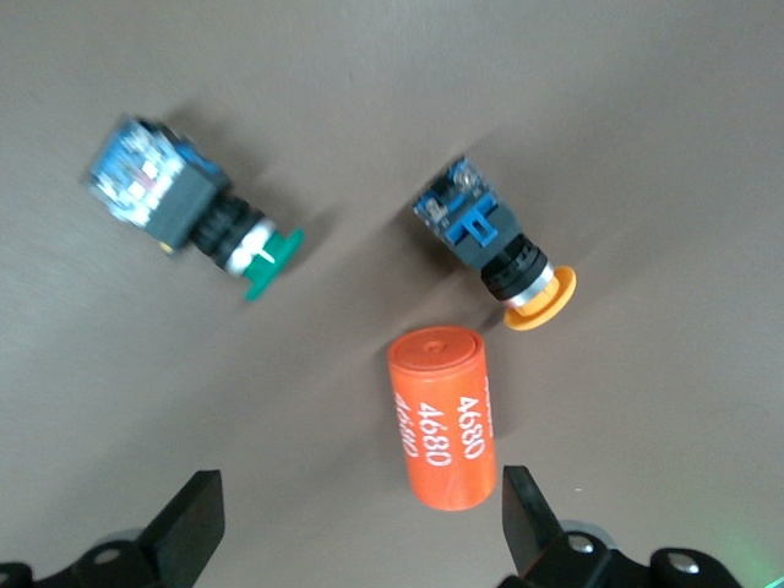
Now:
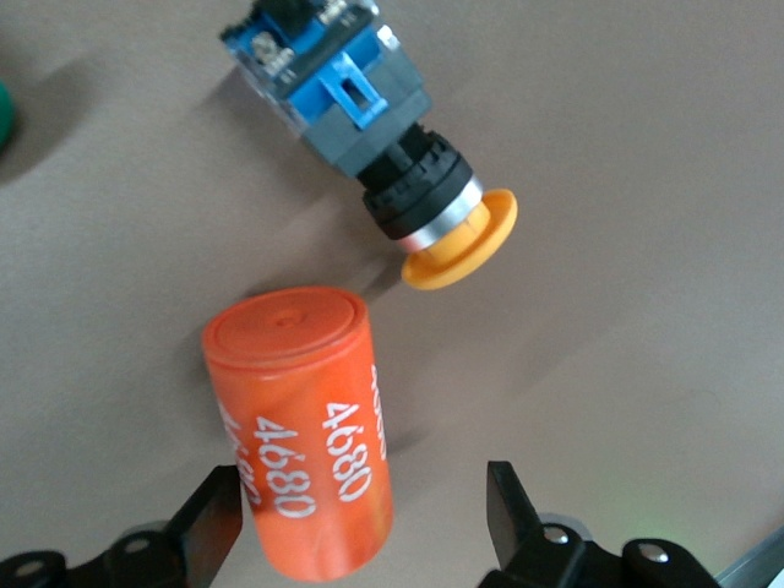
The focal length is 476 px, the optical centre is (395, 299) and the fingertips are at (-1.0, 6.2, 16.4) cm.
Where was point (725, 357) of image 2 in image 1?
[768, 376]
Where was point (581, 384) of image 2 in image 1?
[637, 393]
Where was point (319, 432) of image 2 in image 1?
[455, 413]
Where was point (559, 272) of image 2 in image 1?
[613, 314]
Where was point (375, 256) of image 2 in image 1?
[485, 306]
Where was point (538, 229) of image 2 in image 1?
[595, 285]
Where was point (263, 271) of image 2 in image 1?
[419, 315]
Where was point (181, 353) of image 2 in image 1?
[371, 363]
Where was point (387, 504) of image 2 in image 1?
[493, 464]
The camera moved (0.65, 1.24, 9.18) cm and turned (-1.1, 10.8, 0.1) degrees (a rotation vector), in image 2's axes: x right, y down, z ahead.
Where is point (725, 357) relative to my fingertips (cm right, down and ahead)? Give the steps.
In image 1: (768, 376)
Lens distortion: small
Without the rotation = (768, 376) rotated by (1.1, -10.8, -0.1) degrees = (640, 358)
Parallax in x = 640 − 725 = -85 px
Pixels from centre = 640 − 395 = 245 px
Depth = (focal length × move right − pixels from centre × move ahead) ÷ parallax = (476 × 0.65 − 245 × 9.18) ÷ (-85) = (309.4 − 2249.1) ÷ (-85) = -1939.7 ÷ (-85) = 22.8 cm
Right of the camera ≈ 16.0 cm
Down from the camera ≈ 2.8 cm
Offset = (right, down, depth) − fingertips = (16.0, 2.8, 22.8) − (-1.0, 6.2, 16.4) = (17.0, -3.4, 6.4) cm
Would closing now pinch that exact spot? no
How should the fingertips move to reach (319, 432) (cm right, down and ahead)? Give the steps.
In image 1: (455, 413)
Lens distortion: small
Without the rotation = (455, 413) rotated by (1.1, -10.8, -0.1) degrees = (365, 403)
Parallax in x = 365 − 319 = 46 px
Pixels from centre = 365 − 395 = -30 px
Depth = (focal length × move right − pixels from centre × move ahead) ÷ parallax = (476 × 0.65 − (-30) × 9.18) ÷ 46 = (309.4 − (-275.4)) ÷ 46 = 584.8 ÷ 46 = 12.7 cm
Right of the camera = (x − centre x) × depth ÷ focal length = (319 − 395) × 12.7 ÷ 476 = -2.0 cm
Down from the camera = (y − centre y) × depth ÷ focal length = (432 − 299) × 12.7 ÷ 476 = 3.5 cm
Offset = (right, down, depth) − fingertips = (-2.0, 3.5, 12.7) − (-1.0, 6.2, 16.4) = (-1.0, -2.7, -3.7) cm
Would closing now pinch that exact spot? no
